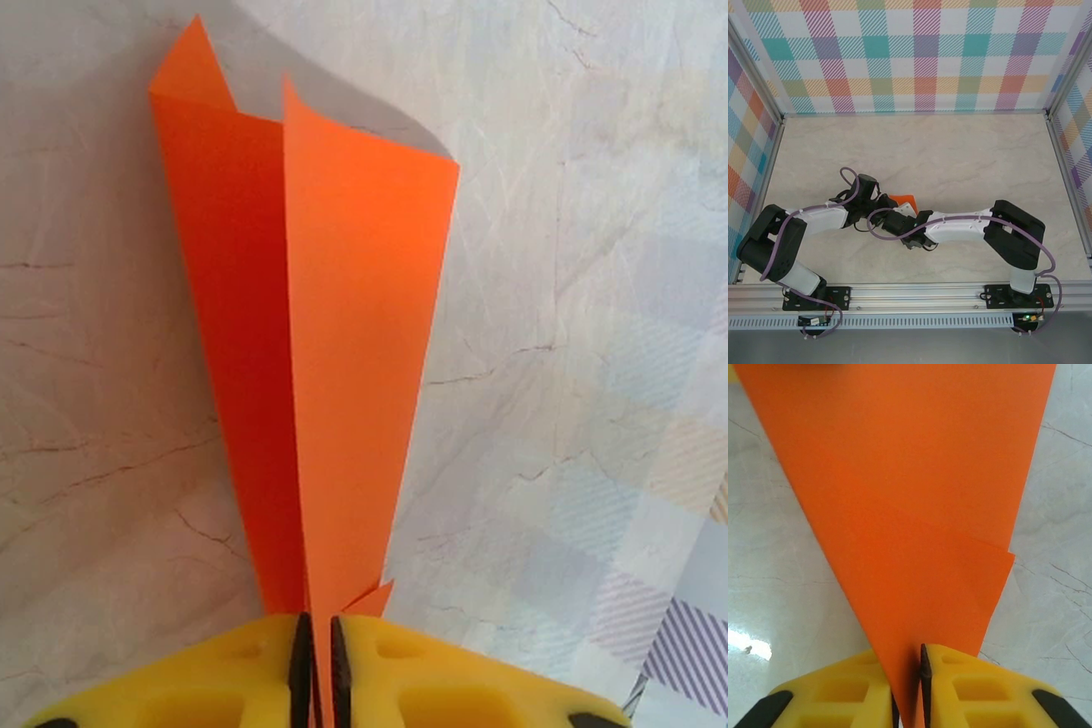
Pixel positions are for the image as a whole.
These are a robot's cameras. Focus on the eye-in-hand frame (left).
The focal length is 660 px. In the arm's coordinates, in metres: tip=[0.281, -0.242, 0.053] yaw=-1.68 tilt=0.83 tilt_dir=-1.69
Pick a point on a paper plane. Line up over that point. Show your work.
Paper plane: at (332, 332)
Where the gripper would land: (166, 539)
Offset right in the image ≈ 0.031 m
Offset up in the image ≈ 0.034 m
Image right, in the arm's axes = (cos(yaw), sin(yaw)) = (cos(-1.68), sin(-1.68)) = (-0.109, -0.994)
Image up, in the arm's axes = (-sin(yaw), cos(yaw)) = (0.994, -0.109)
Move = offset right * image right + offset up * image up = 0.031 * (-0.109, -0.994) + 0.034 * (0.994, -0.109) = (0.030, -0.035) m
Target = tip + move = (0.281, -0.242) + (0.030, -0.035) = (0.311, -0.277) m
Distance to move = sqrt(0.030^2 + (-0.035)^2) = 0.046 m
Lined up already (within 0.02 m)? 0.046 >= 0.02, so no
